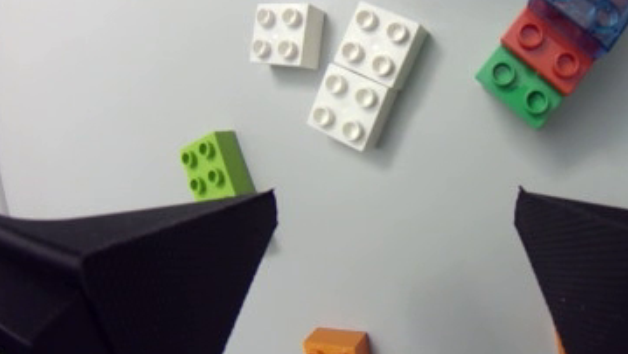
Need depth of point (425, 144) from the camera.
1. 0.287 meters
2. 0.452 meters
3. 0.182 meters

3

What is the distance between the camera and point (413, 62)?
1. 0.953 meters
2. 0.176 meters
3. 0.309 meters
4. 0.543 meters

2

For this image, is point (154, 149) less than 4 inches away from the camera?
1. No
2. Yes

1

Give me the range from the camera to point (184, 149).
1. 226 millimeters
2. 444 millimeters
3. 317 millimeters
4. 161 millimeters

1

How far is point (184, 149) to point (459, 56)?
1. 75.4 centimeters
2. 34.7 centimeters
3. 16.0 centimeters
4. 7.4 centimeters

3

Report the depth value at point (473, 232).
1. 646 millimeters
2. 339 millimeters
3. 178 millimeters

3

